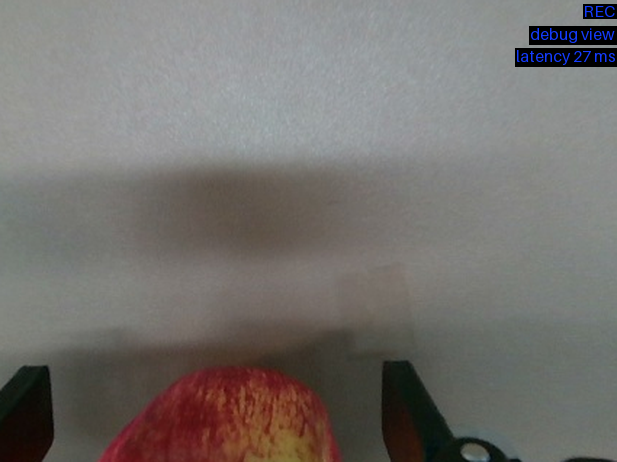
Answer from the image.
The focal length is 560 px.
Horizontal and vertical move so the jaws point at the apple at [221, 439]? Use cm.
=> right 0.2 and down 0.5
